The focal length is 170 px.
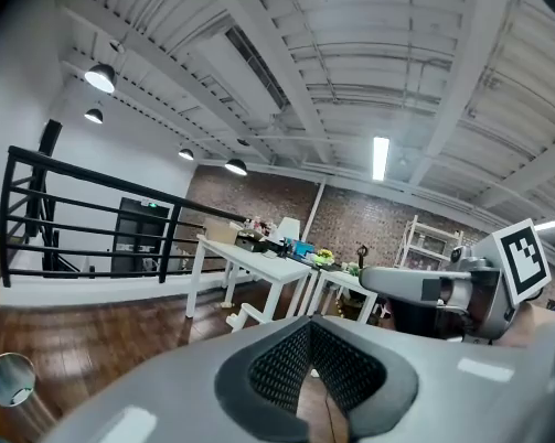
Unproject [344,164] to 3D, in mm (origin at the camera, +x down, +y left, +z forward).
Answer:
(-1469, -1654, 3907)

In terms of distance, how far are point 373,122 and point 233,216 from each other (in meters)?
2.500

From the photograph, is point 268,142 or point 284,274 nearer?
point 284,274

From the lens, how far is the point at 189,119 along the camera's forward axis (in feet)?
13.916

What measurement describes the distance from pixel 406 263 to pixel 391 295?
140.64 inches

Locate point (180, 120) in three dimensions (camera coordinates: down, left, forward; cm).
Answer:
(-281.5, 276.0, 412.8)

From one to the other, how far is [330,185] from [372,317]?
3.088 meters

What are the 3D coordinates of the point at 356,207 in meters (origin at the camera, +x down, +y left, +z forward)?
(-0.345, -1.813, 3.564)

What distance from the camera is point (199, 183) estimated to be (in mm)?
6618

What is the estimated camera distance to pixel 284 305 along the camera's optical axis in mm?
2108

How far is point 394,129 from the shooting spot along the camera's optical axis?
2.030 m

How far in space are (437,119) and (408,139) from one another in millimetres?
856

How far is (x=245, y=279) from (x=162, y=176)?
530.7 centimetres

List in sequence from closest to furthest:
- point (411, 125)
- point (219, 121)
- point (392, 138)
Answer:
1. point (411, 125)
2. point (392, 138)
3. point (219, 121)

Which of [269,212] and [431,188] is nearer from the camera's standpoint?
[431,188]

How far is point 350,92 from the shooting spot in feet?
5.917

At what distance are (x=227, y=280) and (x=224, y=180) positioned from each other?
451.2cm

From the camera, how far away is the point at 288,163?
4760mm

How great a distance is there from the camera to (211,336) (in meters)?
1.164

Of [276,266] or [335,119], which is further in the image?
[335,119]

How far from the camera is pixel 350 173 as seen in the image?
133.48 inches

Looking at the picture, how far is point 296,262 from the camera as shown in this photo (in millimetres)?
1452

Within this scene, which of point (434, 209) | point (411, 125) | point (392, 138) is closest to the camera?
point (411, 125)
